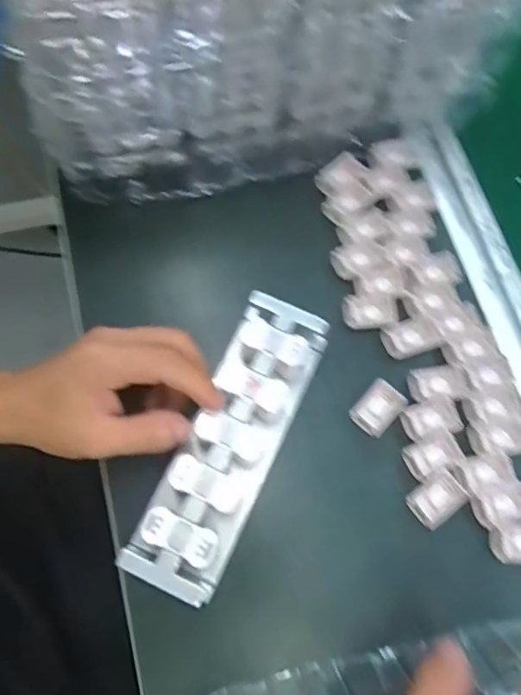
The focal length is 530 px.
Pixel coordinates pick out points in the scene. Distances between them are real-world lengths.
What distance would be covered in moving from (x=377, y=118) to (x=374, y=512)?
0.306 m

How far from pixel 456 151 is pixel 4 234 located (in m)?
0.984

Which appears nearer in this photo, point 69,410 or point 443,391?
point 69,410

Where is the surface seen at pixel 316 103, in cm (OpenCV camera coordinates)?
(4.2, -18.4, 40.3)

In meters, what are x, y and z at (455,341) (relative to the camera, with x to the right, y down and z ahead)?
(0.143, -0.004, 0.391)

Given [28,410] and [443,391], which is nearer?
[28,410]

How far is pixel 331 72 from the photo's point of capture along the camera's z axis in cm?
37.8

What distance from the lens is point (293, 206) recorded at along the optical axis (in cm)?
44.2

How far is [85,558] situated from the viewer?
1.437 ft

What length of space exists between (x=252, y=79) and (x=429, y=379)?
240mm

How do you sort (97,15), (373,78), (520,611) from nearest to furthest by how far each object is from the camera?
(97,15) → (520,611) → (373,78)

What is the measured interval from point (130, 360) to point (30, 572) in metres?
0.240

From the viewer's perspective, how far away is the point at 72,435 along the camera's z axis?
319 mm

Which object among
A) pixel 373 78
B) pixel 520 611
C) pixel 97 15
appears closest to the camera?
pixel 97 15

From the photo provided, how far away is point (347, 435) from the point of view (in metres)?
0.372

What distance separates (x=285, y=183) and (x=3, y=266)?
953 millimetres

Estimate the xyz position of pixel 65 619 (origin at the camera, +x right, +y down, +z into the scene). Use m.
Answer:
(-0.156, 0.218, 0.428)

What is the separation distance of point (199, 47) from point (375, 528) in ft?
1.053

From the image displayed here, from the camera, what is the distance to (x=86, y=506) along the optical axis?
448 mm

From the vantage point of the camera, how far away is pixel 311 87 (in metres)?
0.387

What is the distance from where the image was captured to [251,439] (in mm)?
333

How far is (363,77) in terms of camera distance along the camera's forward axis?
15.39 inches
